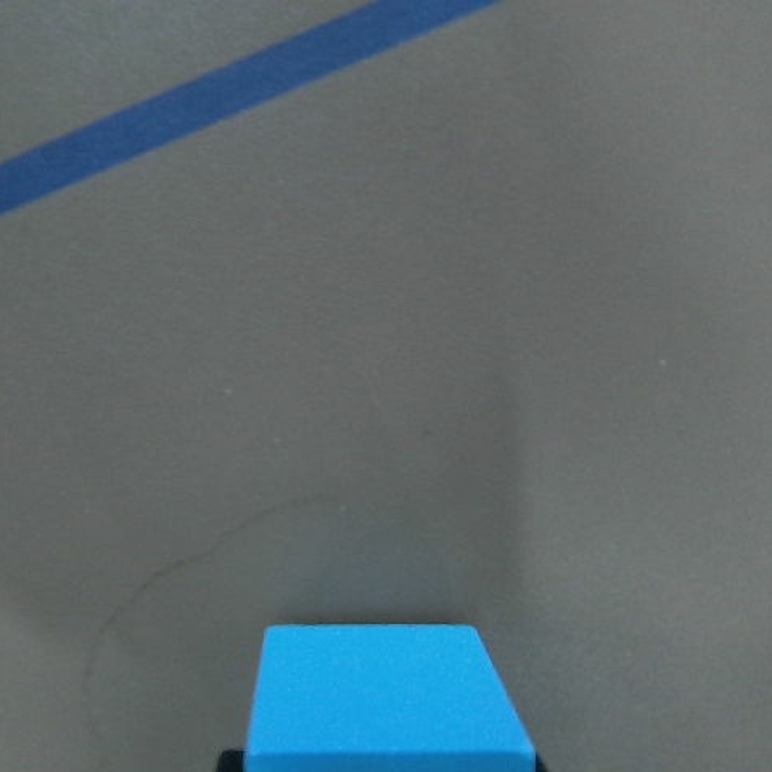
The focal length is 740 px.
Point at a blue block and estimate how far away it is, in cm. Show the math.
Location: (354, 698)
Edge pixels: (254, 698), (509, 698)
Span in the image = 509 - 254 = 255 px
True span ~ 4.7 cm
Distance from the camera = focal length * true span / span in the image = 740 * 4.7 / 255 = 13.6 cm
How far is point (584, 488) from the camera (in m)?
0.175
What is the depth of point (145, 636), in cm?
17.9
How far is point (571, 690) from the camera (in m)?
0.181
